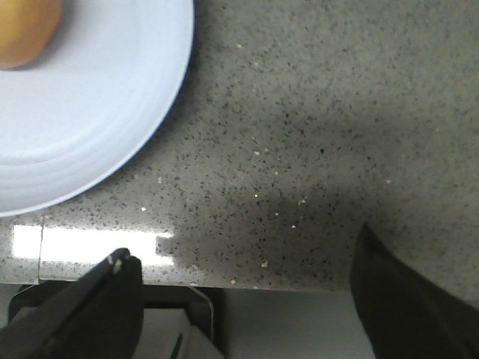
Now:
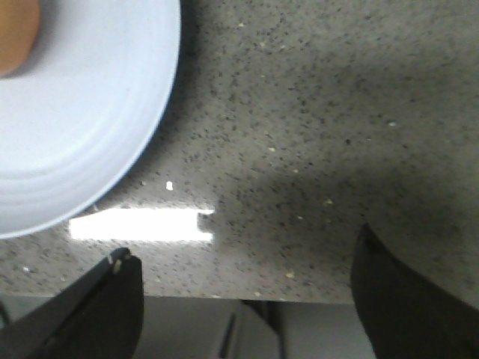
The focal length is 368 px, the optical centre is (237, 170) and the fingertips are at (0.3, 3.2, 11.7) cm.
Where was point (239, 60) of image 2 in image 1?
[235, 75]
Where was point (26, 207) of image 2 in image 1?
[15, 191]
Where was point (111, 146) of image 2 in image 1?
[110, 139]
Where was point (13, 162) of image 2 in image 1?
[7, 149]
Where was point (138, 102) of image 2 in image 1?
[141, 102]
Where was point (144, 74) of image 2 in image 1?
[149, 78]
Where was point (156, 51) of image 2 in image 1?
[164, 59]
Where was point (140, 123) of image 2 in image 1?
[141, 120]
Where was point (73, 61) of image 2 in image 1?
[82, 62]
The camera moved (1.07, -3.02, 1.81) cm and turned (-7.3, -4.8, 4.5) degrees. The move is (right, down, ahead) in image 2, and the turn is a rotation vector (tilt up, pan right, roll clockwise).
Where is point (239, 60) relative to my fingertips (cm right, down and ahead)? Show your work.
Same point in image 1: (235, 75)
Lens distortion: small
Without the rotation = (235, 75) rotated by (7.3, 4.8, -4.5) degrees = (257, 22)
Disparity in y = 22 − 60 = -38 px
Pixels from centre = 22 − 170 = -148 px
Depth = (focal length × move down − pixels from centre × move ahead) / disparity = (368 × (-3.02) − (-148) × 1.81) / (-38) = (-1111.36 − (-267.88)) / (-38) = -843.48 / (-38) = 22.2 cm
Right of the camera = (x − centre x) × depth / focal length = (239 − 237) × 22.2 / 368 = 0.1 cm
Down from the camera = (y − centre y) × depth / focal length = (60 − 170) × 22.2 / 368 = -6.6 cm
From the fingertips = (right, down, depth) − fingertips = (0.1, -6.6, 22.2) − (0.3, 3.2, 11.7) = (-0.2, -9.8, 10.5) cm
Between the fingers? no
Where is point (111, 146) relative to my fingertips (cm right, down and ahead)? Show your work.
Same point in image 1: (110, 139)
Lens distortion: small
Without the rotation = (110, 139) rotated by (7.3, 4.8, -4.5) degrees = (138, 101)
Disparity in y = 101 − 146 = -45 px
Pixels from centre = 101 − 170 = -69 px
Depth = (focal length × move down − pixels from centre × move ahead) / disparity = (368 × (-3.02) − (-69) × 1.81) / (-45) = (-1111.36 − (-124.89)) / (-45) = -986.47 / (-45) = 21.9 cm
Right of the camera = (x − centre x) × depth / focal length = (111 − 237) × 21.9 / 368 = -7.5 cm
Down from the camera = (y − centre y) × depth / focal length = (146 − 170) × 21.9 / 368 = -1.4 cm
From the fingertips = (right, down, depth) − fingertips = (-7.5, -1.4, 21.9) − (0.3, 3.2, 11.7) = (-7.8, -4.6, 10.2) cm
Between the fingers? no
